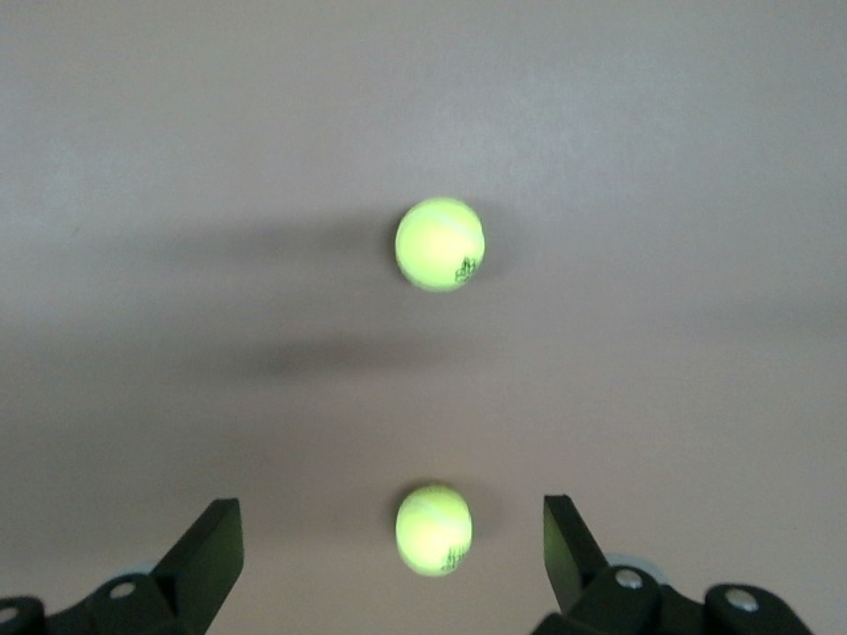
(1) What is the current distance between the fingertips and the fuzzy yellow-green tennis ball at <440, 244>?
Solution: about 23.6 cm
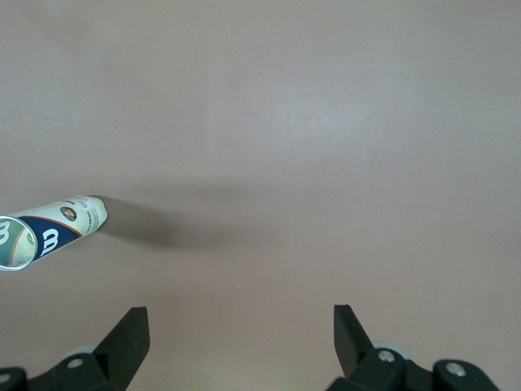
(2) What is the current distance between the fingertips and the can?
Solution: about 39.1 cm
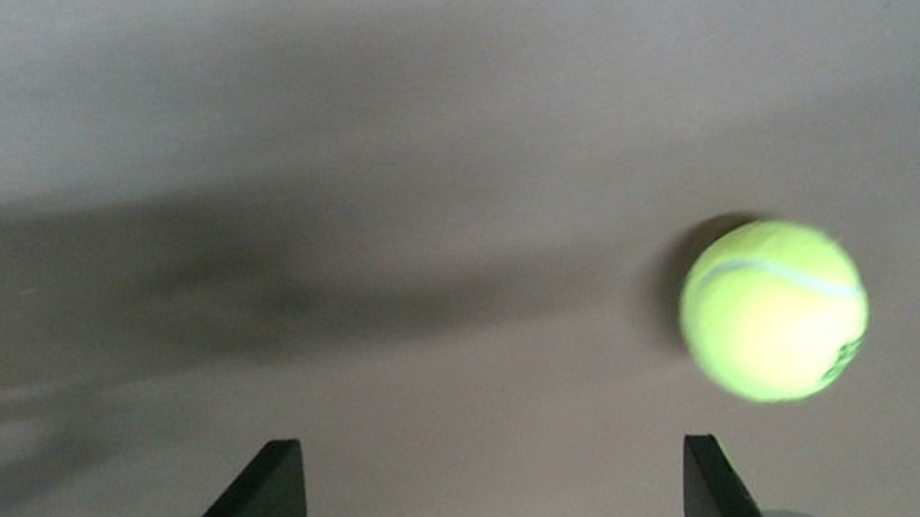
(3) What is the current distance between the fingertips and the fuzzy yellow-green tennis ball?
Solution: about 11.9 cm
